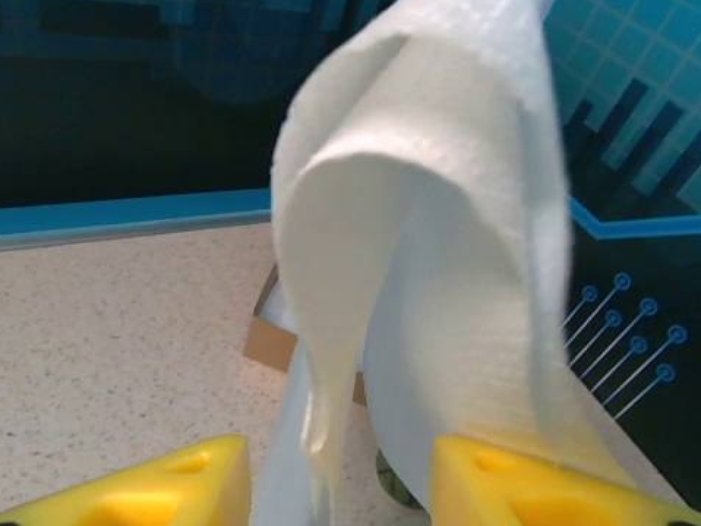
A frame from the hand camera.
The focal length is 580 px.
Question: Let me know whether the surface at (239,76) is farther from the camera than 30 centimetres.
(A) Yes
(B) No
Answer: (A) Yes

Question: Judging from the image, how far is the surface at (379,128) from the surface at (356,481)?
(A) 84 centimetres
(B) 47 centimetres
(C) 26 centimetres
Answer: (B) 47 centimetres

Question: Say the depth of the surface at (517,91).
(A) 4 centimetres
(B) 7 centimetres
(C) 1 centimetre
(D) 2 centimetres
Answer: (B) 7 centimetres

